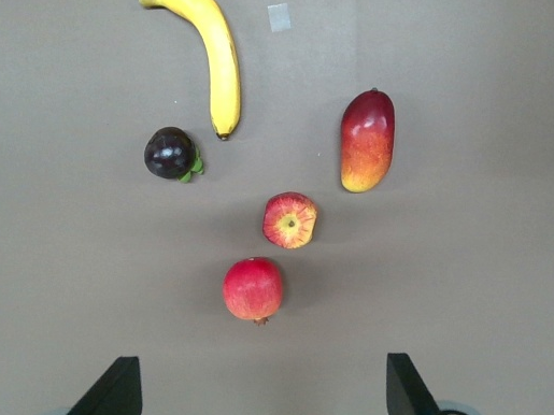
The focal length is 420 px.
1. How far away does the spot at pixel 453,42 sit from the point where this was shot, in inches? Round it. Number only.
20
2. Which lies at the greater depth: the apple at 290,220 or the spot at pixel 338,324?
spot at pixel 338,324
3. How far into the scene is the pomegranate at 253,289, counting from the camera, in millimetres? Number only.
513
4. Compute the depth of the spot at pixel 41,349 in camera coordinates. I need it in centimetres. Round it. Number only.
61
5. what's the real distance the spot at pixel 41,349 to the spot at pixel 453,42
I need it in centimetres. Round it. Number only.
70
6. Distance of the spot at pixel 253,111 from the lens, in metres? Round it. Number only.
0.52
